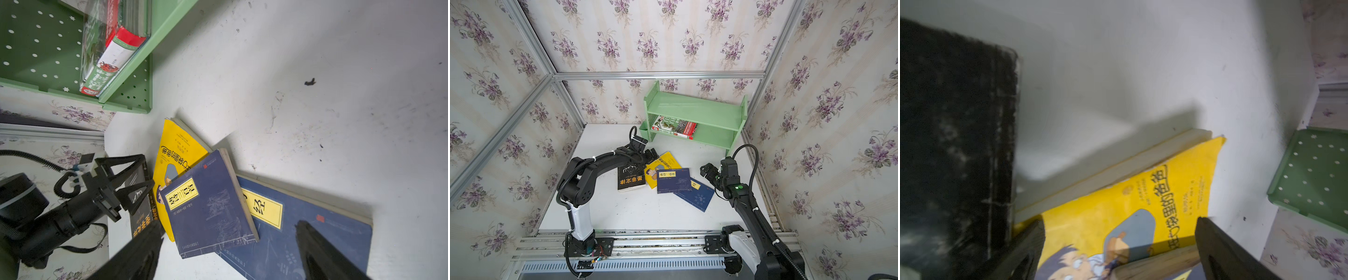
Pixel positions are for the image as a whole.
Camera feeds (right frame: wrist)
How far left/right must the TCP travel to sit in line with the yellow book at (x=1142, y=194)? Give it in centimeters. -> That's 1.8 centimeters right.
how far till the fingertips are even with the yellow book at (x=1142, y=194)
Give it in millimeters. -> 36 millimeters or so.
